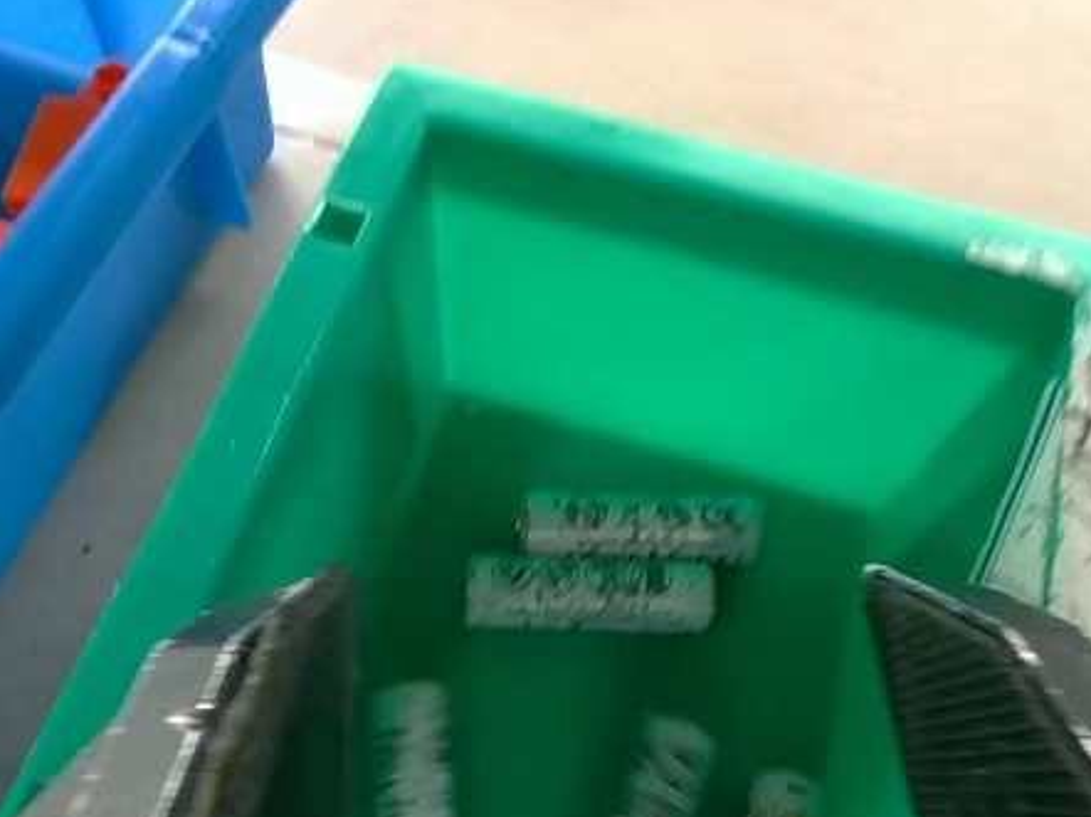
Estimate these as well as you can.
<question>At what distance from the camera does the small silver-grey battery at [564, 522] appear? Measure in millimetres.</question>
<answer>194 millimetres</answer>
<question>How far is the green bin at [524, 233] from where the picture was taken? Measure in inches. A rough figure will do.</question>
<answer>7 inches</answer>
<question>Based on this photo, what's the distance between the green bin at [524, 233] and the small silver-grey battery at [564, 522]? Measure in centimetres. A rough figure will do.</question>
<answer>6 centimetres</answer>
